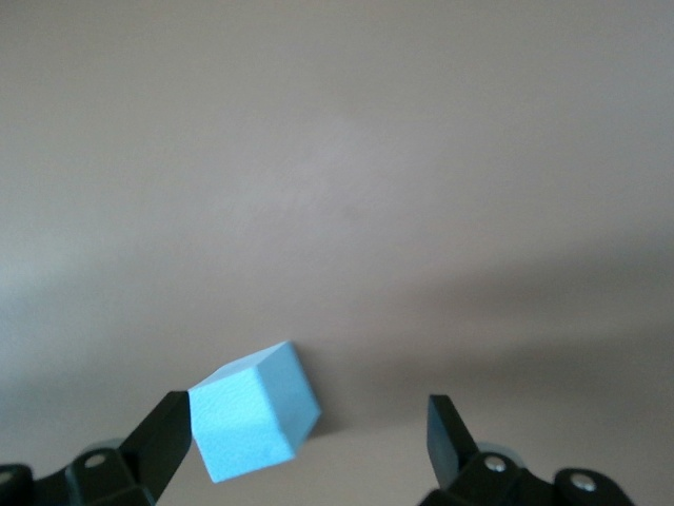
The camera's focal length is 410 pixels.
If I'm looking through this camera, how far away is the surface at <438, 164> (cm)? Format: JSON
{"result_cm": 26.8}
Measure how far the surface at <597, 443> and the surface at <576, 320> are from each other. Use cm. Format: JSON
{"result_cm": 8.0}
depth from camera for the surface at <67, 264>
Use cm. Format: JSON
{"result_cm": 33.2}
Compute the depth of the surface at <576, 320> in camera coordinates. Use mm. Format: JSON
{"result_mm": 256}
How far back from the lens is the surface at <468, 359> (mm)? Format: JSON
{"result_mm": 272}
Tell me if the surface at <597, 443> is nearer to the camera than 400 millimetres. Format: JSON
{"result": true}
